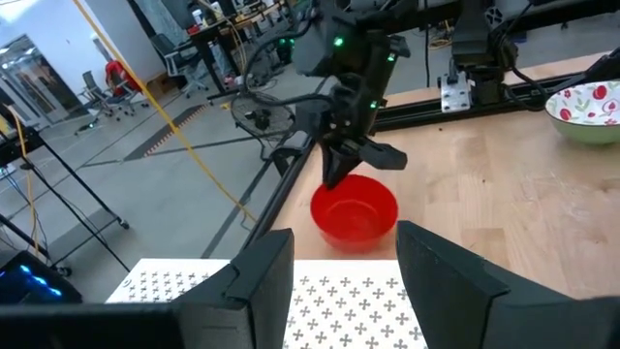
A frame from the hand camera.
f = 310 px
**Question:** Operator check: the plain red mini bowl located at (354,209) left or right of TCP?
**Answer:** It's right for the plain red mini bowl located at (354,209).

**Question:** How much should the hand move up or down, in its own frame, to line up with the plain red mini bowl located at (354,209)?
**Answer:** In the gripper's own frame, the vertical correction needed to align with the plain red mini bowl located at (354,209) is 14.5 cm down.

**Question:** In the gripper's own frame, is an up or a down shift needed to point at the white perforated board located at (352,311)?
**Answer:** To aim directly at the white perforated board located at (352,311), the end effector must shift, in its own frame, down.

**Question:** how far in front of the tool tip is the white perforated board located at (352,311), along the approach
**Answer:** I'd say 6.1 cm.

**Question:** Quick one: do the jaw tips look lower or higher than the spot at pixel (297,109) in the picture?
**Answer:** The jaw tips are lower in the picture.

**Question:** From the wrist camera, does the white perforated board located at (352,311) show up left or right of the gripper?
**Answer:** Right, no doubt.

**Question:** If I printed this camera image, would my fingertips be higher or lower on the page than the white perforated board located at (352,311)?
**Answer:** In the camera image, the fingertips appear higher than the white perforated board located at (352,311).

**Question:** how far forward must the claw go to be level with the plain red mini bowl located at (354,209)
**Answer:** Close to 31.9 cm.

